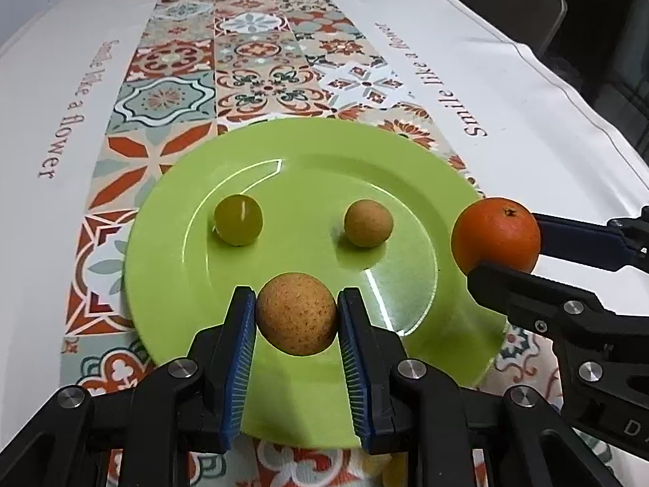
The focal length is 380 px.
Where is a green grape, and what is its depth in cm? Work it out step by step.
Pixel: (238, 220)
Opposite edges: (238, 194), (238, 247)
Span in the image = 247 - 194 = 53 px
Actual span ≈ 2.9 cm
Depth = focal length * actual span / span in the image = 380 * 2.9 / 53 = 20.8 cm
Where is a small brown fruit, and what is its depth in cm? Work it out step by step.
Pixel: (367, 223)
Opposite edges: (362, 249), (374, 200)
Span in the image = sqrt((374 - 362)^2 + (249 - 200)^2) = 50 px
Actual span ≈ 2.8 cm
Depth = focal length * actual span / span in the image = 380 * 2.8 / 50 = 21.3 cm
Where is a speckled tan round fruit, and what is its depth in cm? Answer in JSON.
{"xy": [297, 321], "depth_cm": 10.4}
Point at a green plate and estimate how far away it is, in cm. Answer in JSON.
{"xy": [300, 166], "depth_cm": 25.8}
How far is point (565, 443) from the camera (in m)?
0.05
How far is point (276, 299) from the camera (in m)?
0.11
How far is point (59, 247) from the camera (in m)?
0.21
